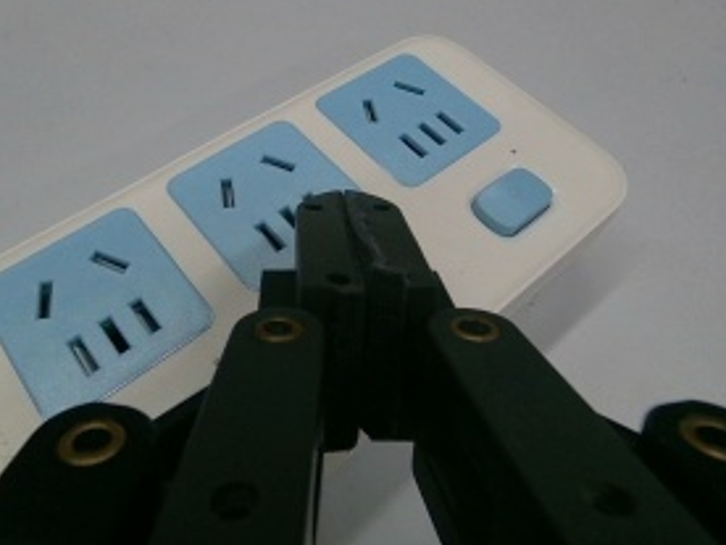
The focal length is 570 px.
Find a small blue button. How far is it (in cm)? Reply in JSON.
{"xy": [514, 201], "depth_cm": 12.4}
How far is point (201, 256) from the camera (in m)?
0.114
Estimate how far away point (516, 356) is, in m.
0.070
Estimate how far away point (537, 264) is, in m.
0.118
